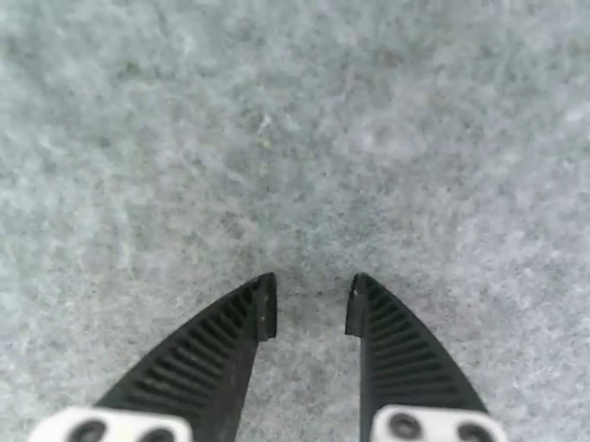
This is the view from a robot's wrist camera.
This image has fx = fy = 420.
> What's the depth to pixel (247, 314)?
roughly 10.1 centimetres
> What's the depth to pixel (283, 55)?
roughly 9.8 centimetres
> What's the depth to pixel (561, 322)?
roughly 11.8 centimetres
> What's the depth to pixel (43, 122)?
roughly 10.2 centimetres
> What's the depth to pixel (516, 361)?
roughly 12.1 centimetres
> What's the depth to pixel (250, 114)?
roughly 10.1 centimetres
